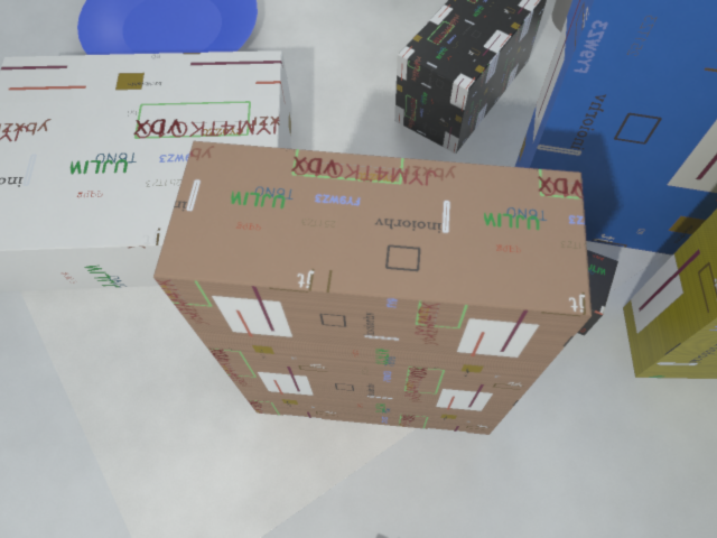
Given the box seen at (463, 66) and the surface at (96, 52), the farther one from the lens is the surface at (96, 52).
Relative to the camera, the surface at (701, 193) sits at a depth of 37.7 centimetres.
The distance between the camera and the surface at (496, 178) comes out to 23.0 centimetres.
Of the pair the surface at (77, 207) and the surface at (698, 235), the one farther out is the surface at (77, 207).
